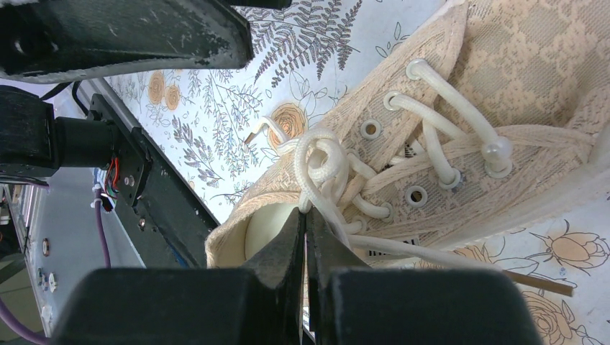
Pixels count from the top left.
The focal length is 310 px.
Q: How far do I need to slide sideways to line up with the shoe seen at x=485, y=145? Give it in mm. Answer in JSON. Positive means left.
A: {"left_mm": -63}
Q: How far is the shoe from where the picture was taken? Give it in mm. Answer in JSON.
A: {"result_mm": 108}
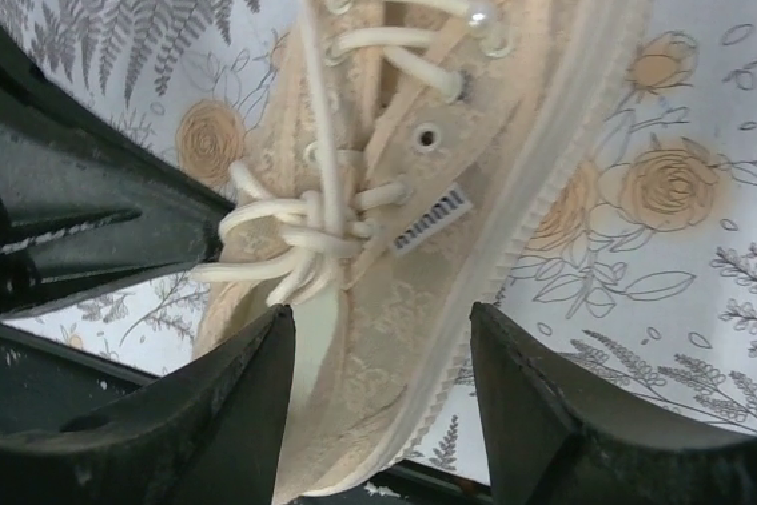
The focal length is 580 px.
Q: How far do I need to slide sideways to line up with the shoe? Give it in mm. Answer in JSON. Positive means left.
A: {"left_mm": -21}
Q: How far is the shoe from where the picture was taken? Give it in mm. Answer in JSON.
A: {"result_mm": 153}
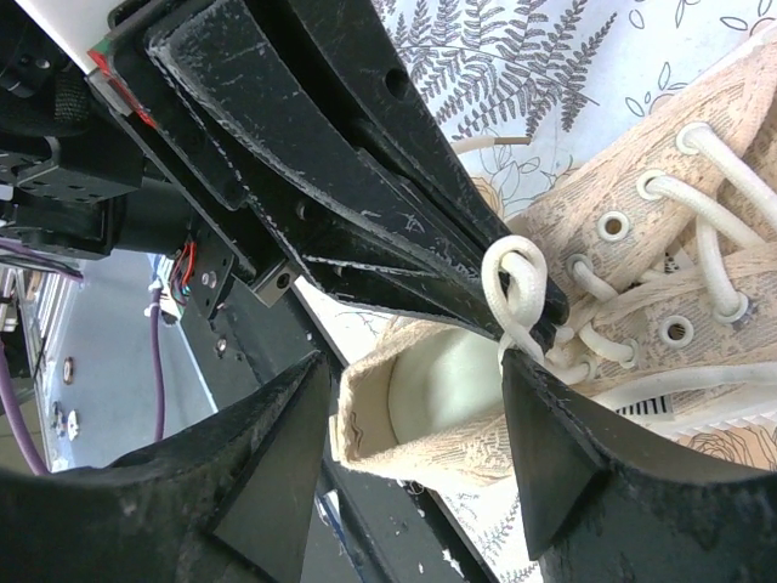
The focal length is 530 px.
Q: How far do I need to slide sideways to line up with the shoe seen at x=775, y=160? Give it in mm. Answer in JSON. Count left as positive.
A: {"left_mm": -100}
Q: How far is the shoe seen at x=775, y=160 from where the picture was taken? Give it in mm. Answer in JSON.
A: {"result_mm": 145}
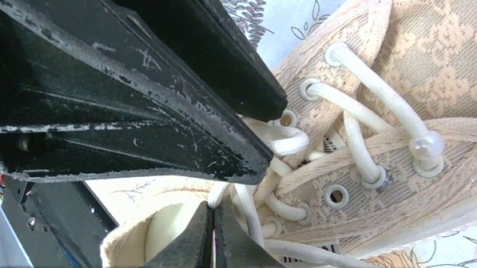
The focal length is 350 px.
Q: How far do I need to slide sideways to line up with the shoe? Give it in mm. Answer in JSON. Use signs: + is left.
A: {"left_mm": -78}
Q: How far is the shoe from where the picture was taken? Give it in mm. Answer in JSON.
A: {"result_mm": 127}
